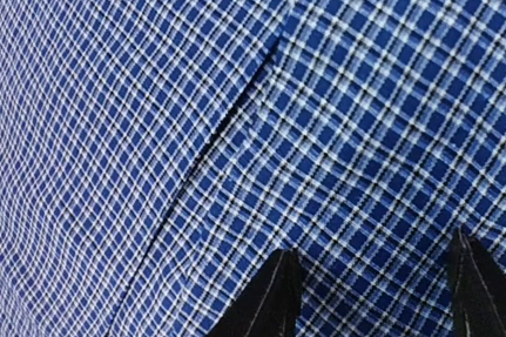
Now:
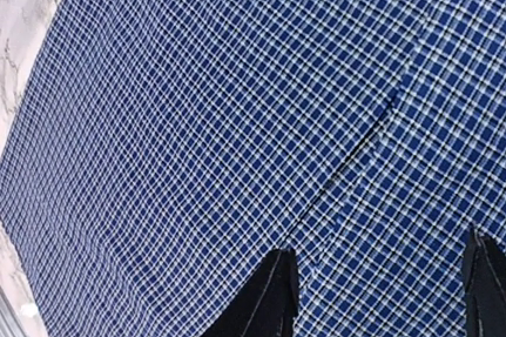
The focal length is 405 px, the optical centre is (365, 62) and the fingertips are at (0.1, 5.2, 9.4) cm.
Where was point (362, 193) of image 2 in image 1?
[233, 188]
